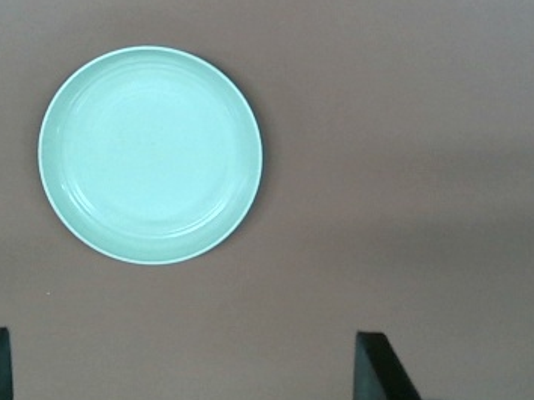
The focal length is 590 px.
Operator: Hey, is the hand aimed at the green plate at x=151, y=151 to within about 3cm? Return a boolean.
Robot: false
